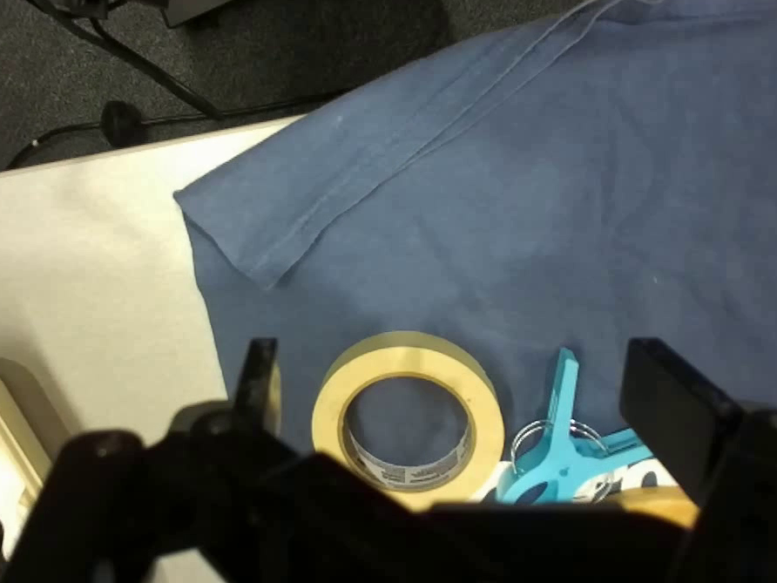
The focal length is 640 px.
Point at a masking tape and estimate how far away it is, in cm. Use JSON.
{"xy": [402, 353], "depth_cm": 36.5}
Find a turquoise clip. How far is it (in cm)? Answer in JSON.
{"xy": [568, 460], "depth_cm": 36.9}
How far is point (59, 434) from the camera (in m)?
0.443
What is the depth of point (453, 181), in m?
0.352
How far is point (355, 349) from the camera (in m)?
0.382
